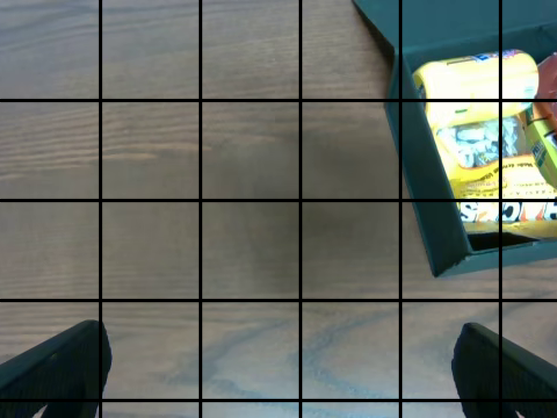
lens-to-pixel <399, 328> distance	319 millimetres
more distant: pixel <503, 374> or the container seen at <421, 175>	the container seen at <421, 175>
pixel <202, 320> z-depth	342 millimetres
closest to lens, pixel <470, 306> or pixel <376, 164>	pixel <470, 306>
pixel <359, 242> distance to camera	347 millimetres
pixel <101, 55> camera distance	468 millimetres
